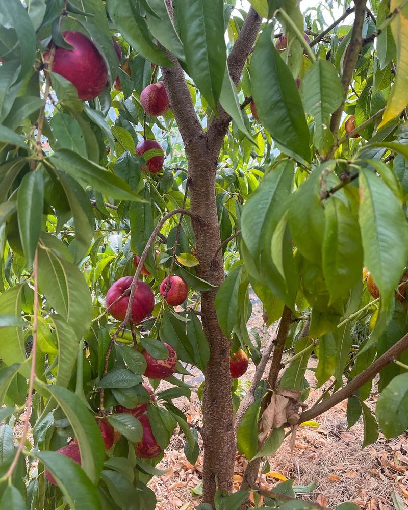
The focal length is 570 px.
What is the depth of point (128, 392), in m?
0.702
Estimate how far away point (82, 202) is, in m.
0.547
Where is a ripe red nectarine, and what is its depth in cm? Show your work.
Position in the image: (81, 65)
Opposite edges: (64, 32), (97, 96)
Size in pixels = √((97 - 64)² + (96 - 32)²) = 72 px
Real size ≈ 7.2 cm
Depth = focal length · real size / size in pixels = 570 · 7.2 / 72 = 57.0 cm
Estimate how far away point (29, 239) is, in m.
0.476
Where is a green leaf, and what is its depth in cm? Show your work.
Position in the image: (279, 99)
Opposite edges: (260, 34), (300, 160)
Size in pixels = √((300 - 260)² + (160 - 34)²) = 132 px
Real size ≈ 12.0 cm
Depth = focal length · real size / size in pixels = 570 · 12.0 / 132 = 51.8 cm
